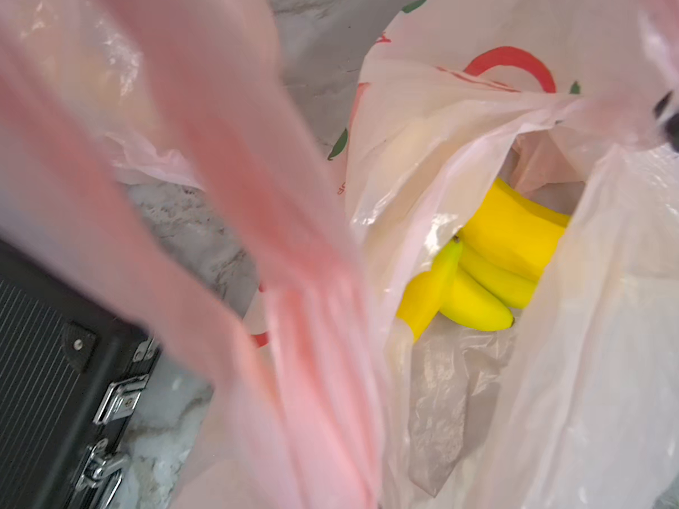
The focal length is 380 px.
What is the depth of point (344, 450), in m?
0.087
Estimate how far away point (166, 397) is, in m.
0.295
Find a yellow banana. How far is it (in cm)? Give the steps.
Position in the image: (471, 305)
Edges: (461, 324), (488, 292)
Apparent span = sqrt((488 - 461)**2 + (324 - 292)**2) = 42 px
True span ~ 2.5 cm
Depth = focal length * true span / apparent span = 380 * 2.5 / 42 = 22.6 cm
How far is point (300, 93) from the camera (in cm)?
32.2
